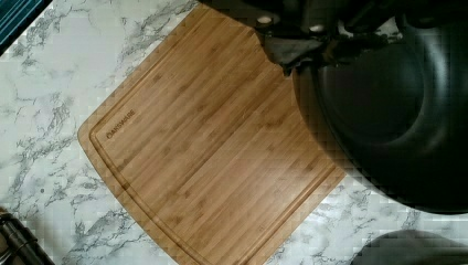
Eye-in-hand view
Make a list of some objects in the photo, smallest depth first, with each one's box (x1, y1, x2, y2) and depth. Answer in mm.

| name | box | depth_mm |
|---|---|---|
| black plastic object | [0, 212, 54, 265] | 408 |
| wooden cutting board | [78, 6, 343, 265] | 441 |
| black plastic object | [0, 0, 52, 55] | 525 |

